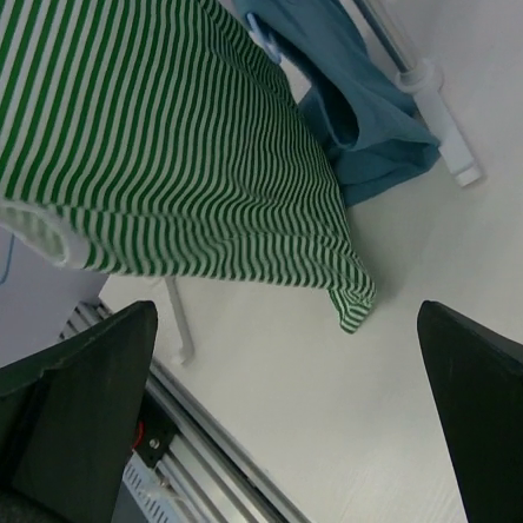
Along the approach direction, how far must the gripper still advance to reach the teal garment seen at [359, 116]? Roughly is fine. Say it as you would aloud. twenty-eight centimetres
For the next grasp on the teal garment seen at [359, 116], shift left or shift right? right
